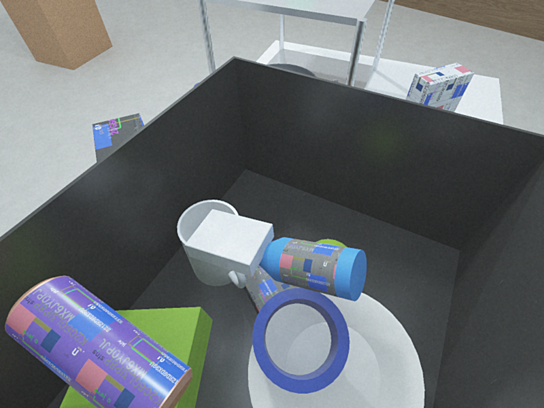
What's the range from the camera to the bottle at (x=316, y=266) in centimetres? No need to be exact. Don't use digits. thirty centimetres
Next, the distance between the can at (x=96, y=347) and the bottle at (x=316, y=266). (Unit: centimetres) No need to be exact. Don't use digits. nineteen centimetres
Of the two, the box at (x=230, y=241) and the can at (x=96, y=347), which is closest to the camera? the can
